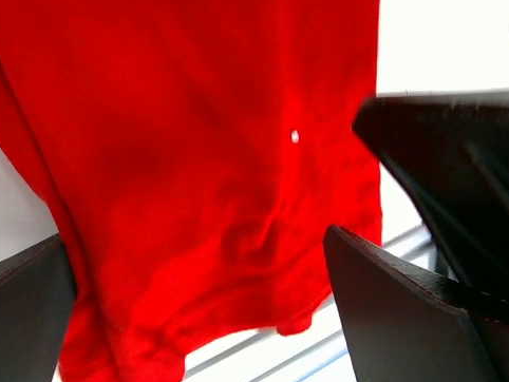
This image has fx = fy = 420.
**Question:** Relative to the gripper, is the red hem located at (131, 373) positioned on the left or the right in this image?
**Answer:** Left.

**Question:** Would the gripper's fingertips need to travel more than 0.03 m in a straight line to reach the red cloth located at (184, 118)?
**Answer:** Yes.

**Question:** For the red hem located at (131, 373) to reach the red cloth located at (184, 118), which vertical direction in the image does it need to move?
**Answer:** Up.

